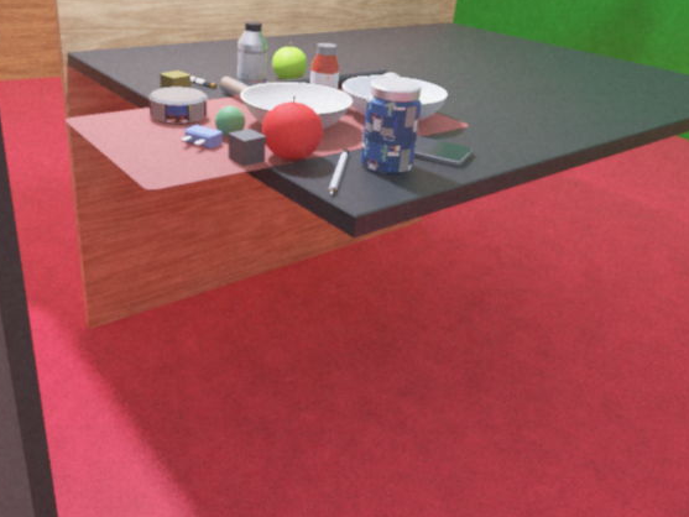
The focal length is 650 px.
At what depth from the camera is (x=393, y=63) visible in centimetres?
140.0

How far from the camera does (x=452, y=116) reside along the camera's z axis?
1.073 metres

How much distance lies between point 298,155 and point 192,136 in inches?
6.00

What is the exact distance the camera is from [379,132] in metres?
0.792

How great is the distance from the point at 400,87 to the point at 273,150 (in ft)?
0.571

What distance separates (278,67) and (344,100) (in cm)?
26.5

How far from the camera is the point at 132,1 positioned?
131.4 centimetres

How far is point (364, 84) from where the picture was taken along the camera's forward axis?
1.074 meters

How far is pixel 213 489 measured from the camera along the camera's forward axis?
1.220 m

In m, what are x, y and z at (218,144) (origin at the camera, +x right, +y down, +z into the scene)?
(-0.169, -0.154, 0.855)

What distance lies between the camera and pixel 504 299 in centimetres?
190.5

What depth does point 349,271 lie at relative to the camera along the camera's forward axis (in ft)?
6.440

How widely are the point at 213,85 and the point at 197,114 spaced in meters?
0.199

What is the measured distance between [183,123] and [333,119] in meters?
0.218

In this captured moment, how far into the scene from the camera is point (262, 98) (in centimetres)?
97.9

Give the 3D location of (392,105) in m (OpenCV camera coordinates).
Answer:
(0.057, -0.183, 0.773)

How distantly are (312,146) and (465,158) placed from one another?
0.213 metres

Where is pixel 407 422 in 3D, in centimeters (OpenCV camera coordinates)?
(13.3, 34.7, 142.9)
